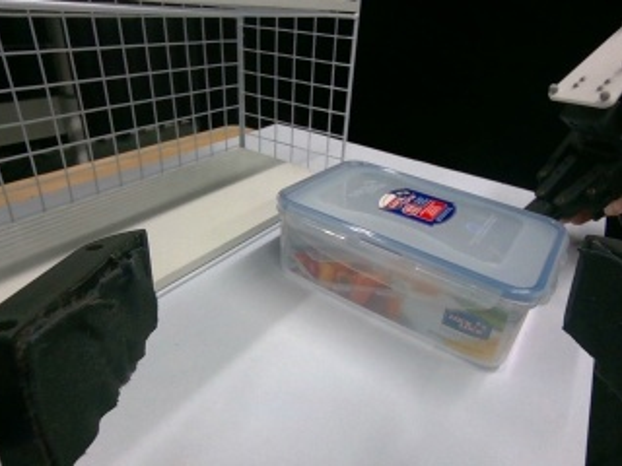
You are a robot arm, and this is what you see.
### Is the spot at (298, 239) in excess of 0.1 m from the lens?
Yes.

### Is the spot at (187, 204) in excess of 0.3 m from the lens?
Yes.

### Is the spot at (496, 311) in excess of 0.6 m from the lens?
No.

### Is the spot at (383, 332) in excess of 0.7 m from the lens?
No.

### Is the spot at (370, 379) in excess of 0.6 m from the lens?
No.

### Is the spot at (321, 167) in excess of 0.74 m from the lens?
No.

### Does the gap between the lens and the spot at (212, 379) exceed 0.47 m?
No.

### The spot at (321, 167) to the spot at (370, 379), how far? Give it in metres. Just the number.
0.364

